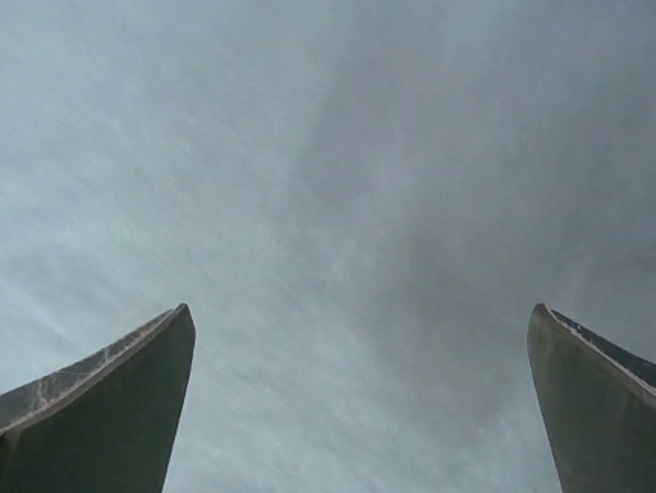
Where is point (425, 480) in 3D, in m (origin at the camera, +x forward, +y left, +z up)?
(0.194, -0.032, -0.077)

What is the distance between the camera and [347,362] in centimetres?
20.3

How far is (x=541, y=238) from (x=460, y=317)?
3.5 cm

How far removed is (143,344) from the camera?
12.2 cm

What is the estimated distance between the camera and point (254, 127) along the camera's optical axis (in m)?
0.21

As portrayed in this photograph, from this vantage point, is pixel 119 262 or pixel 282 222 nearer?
pixel 282 222

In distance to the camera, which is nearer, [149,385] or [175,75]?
[149,385]

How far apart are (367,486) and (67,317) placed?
147mm

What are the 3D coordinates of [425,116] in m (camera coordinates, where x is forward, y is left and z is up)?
(0.186, -0.031, 0.041)

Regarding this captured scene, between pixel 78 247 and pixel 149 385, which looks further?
pixel 78 247

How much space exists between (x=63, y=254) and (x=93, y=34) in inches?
3.64

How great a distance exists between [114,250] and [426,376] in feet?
0.45

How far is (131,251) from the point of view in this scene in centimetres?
24.3

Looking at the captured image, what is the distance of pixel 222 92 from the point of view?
0.718ft

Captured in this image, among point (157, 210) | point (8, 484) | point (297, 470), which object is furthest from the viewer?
point (157, 210)

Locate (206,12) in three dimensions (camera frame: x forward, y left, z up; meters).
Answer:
(0.220, 0.044, 0.086)

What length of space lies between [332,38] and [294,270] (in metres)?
0.08

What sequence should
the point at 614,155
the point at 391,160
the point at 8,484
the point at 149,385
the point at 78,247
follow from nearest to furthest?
1. the point at 8,484
2. the point at 149,385
3. the point at 614,155
4. the point at 391,160
5. the point at 78,247

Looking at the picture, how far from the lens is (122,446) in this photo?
0.11m

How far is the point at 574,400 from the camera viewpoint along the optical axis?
116 mm

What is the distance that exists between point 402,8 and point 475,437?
5.43 inches

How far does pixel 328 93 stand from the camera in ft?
0.66

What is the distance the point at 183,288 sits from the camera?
0.764 ft
